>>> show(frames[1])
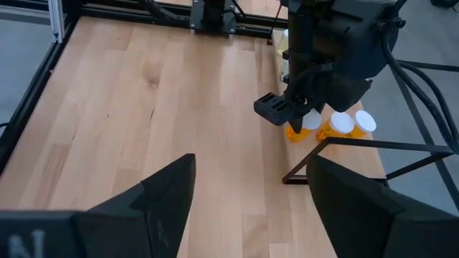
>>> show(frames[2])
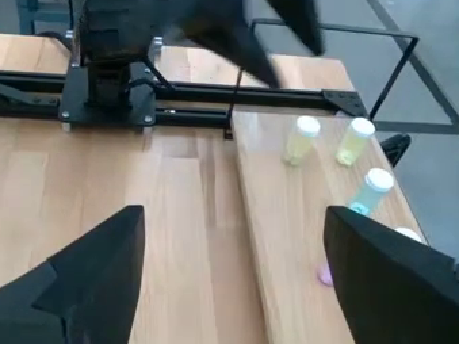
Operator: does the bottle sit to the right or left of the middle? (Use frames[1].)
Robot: right
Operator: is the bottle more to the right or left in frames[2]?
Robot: right
